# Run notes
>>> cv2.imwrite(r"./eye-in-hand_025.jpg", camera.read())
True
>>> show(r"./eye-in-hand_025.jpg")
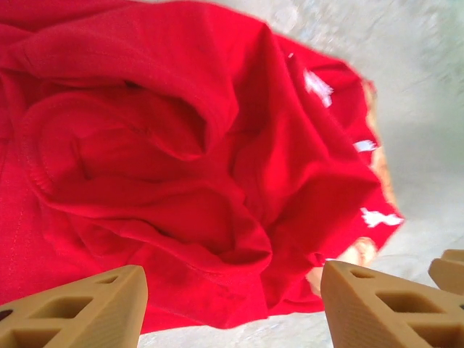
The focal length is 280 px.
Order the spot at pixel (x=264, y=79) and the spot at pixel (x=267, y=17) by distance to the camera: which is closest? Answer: The spot at pixel (x=264, y=79) is in front.
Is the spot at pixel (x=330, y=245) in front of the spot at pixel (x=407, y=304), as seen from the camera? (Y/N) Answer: N
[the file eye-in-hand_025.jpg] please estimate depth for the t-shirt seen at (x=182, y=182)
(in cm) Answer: 16.4 cm, roughly.
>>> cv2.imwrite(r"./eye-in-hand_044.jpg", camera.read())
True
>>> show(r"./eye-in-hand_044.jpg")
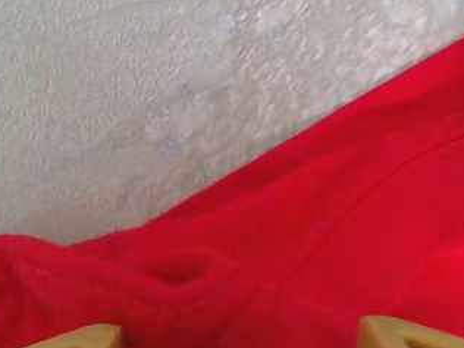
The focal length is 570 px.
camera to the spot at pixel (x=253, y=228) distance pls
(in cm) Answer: The depth is 11.4 cm.
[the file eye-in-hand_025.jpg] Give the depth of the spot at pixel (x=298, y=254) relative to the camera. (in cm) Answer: That's 17.4 cm.
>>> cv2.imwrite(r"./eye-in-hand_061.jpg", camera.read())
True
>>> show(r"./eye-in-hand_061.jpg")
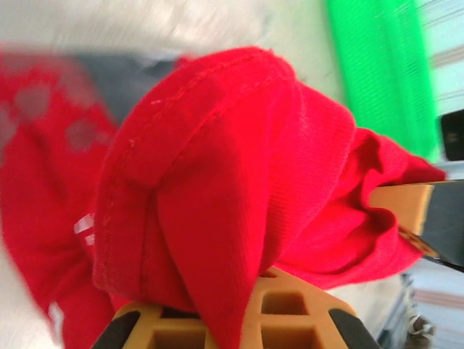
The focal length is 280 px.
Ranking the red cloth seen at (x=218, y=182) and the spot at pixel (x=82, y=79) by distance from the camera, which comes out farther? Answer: My answer is the spot at pixel (x=82, y=79).
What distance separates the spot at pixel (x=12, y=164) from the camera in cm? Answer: That's 14.9 cm.
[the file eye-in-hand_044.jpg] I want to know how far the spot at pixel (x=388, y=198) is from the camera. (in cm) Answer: Close to 11.0 cm.
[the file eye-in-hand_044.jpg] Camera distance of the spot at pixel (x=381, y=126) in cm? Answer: About 12.7 cm.
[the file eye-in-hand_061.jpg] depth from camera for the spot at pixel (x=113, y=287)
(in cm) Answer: That's 6.5 cm.
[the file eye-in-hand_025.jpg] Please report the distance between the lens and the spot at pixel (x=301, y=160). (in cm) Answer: About 16.3 cm from the camera.
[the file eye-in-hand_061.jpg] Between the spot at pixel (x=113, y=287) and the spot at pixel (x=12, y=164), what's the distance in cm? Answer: The distance is about 12.6 cm.
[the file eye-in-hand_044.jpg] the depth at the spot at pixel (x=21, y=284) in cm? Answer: Roughly 11.2 cm.
